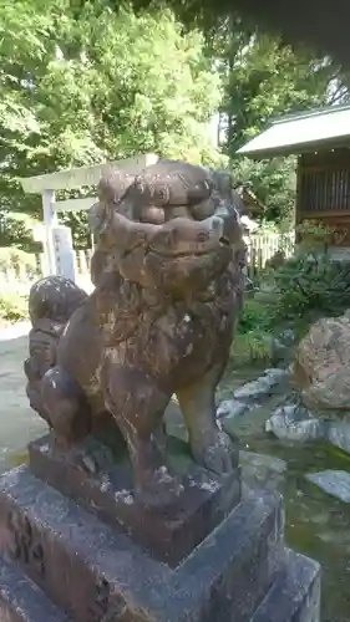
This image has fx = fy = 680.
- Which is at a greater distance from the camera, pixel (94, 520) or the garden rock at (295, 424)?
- The garden rock at (295, 424).
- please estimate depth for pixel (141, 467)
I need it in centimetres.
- 172.1 centimetres.
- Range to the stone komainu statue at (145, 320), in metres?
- 1.631 metres.
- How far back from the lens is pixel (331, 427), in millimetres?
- 3501 millimetres.
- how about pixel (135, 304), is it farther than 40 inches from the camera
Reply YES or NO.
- YES.
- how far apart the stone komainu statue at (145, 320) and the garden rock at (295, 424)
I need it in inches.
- 83.6 inches.
